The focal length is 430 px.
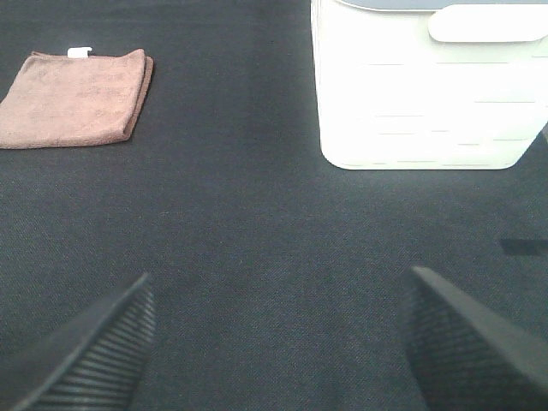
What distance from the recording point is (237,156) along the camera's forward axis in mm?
483

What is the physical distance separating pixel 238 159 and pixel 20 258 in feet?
0.760

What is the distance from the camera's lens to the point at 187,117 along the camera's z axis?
525 mm

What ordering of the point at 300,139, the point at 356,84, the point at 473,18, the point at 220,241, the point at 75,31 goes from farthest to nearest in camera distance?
the point at 75,31 > the point at 300,139 > the point at 220,241 > the point at 356,84 > the point at 473,18

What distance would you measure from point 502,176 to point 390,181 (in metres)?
0.120

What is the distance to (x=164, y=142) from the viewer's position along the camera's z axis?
19.58 inches

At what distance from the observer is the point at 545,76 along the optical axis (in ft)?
1.152

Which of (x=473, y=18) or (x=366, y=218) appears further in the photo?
(x=366, y=218)

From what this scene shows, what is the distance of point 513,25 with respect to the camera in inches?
12.26

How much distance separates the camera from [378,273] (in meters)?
0.390

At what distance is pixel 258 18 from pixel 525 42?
434 millimetres

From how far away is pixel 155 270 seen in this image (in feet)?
1.289

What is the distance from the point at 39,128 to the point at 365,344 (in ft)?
1.412

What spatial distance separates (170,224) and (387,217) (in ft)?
0.708

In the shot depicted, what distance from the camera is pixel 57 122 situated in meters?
0.512

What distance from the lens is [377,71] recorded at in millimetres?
354

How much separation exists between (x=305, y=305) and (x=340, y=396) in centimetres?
7.6

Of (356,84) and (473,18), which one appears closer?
(473,18)

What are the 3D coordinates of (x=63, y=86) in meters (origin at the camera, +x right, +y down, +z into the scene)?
(-0.270, -0.133, 0.555)

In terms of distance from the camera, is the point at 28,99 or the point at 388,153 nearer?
the point at 388,153

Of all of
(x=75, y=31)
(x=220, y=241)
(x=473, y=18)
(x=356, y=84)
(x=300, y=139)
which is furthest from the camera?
(x=75, y=31)

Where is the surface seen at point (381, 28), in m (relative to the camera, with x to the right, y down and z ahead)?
(0.080, -0.121, 0.322)

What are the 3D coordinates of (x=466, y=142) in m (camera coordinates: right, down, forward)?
(0.188, -0.047, 0.422)
